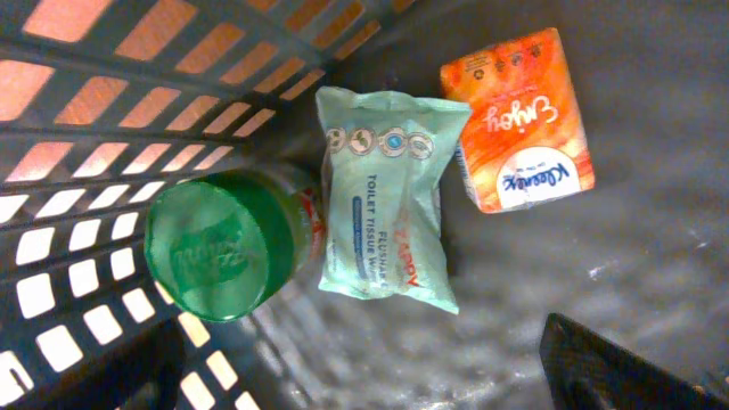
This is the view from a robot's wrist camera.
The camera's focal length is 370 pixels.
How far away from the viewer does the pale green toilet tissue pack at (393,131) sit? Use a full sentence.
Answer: Along the camera's viewing axis, the pale green toilet tissue pack at (393,131) is 0.180 meters out.
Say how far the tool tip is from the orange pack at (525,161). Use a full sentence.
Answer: Right now, the orange pack at (525,161) is 0.131 meters from the gripper tips.
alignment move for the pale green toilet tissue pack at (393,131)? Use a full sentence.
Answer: The planar move that aligns the end effector with the pale green toilet tissue pack at (393,131) is 0.014 meters to the right and 0.025 meters up.
